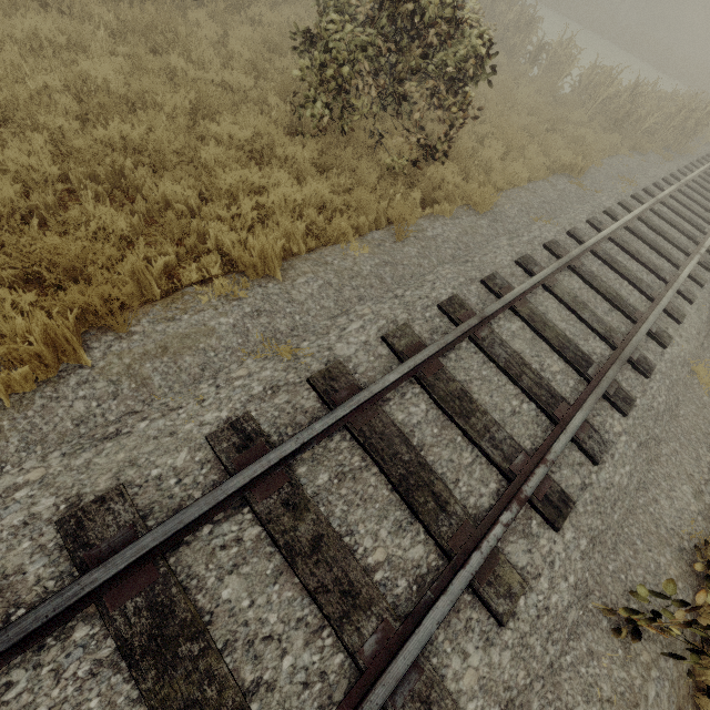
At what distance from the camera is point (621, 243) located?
23.5 ft

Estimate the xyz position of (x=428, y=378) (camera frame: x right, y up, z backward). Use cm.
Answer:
(78, -25, -376)

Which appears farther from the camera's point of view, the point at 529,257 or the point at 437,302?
the point at 529,257

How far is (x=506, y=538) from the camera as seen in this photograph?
3.11 metres

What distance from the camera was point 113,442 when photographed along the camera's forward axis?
8.73 ft

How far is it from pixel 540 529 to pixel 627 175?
11844 mm

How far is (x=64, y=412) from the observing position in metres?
2.77

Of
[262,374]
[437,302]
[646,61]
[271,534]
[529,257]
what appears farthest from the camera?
[646,61]

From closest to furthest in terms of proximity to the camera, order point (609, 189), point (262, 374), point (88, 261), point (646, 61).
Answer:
point (262, 374) → point (88, 261) → point (609, 189) → point (646, 61)

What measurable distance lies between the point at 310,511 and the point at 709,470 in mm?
5278

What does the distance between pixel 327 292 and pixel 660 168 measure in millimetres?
13922

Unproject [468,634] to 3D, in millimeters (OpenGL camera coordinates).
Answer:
(840, -2062, -2623)

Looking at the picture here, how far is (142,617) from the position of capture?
6.93 ft

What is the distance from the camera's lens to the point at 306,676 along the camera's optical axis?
223 cm

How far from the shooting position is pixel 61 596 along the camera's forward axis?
1.93 meters

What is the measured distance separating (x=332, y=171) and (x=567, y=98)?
13114 mm

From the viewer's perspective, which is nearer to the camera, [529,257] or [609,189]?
[529,257]

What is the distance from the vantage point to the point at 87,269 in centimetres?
377

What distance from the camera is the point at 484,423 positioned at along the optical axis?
3.65 meters

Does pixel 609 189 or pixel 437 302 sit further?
pixel 609 189

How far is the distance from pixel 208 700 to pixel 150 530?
3.24 feet

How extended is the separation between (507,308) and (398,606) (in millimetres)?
3854

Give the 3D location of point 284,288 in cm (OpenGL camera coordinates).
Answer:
(-82, 77, -414)
